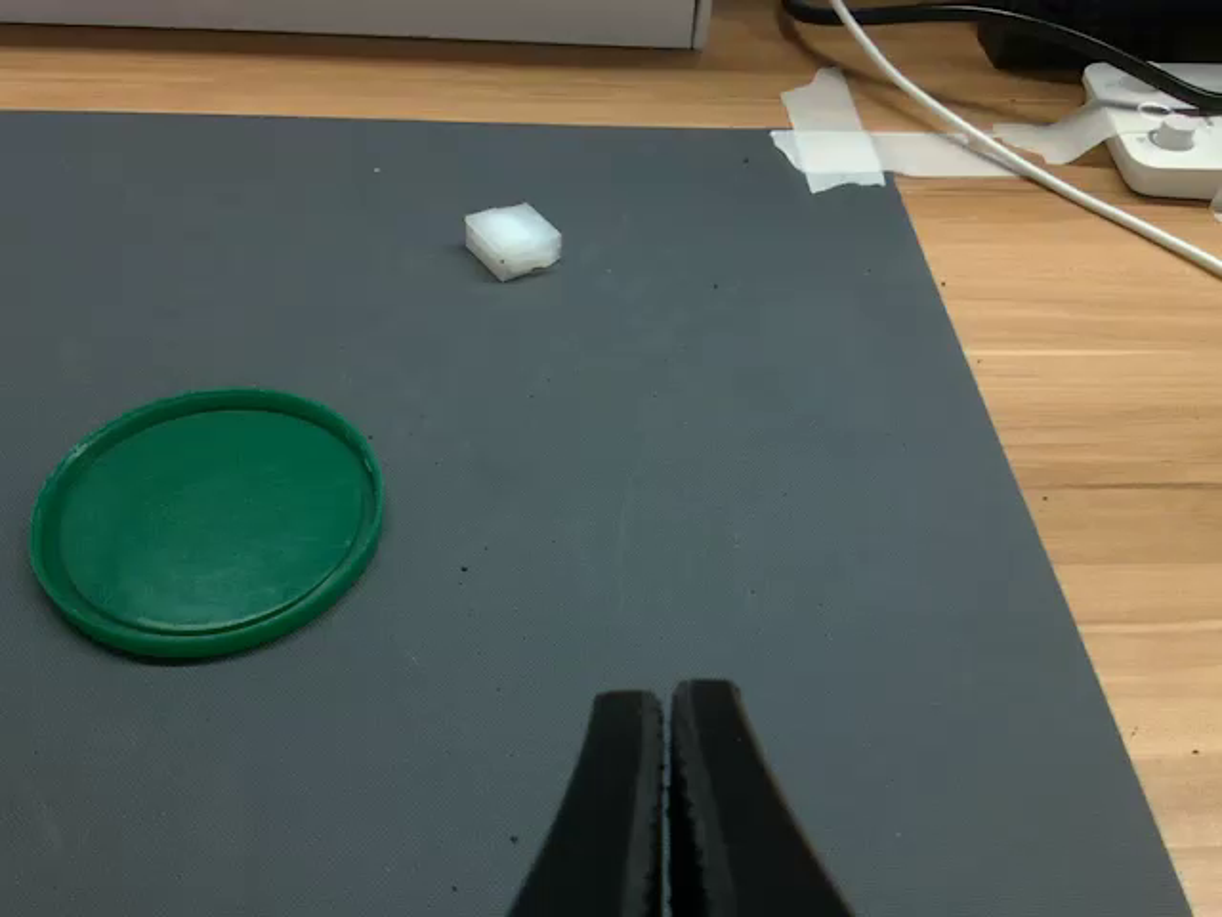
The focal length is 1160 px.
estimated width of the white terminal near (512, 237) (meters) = 0.029
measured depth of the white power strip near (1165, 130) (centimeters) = 43.4
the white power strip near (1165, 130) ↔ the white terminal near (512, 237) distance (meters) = 0.250
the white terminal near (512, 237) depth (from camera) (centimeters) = 37.3
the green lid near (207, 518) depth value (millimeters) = 295
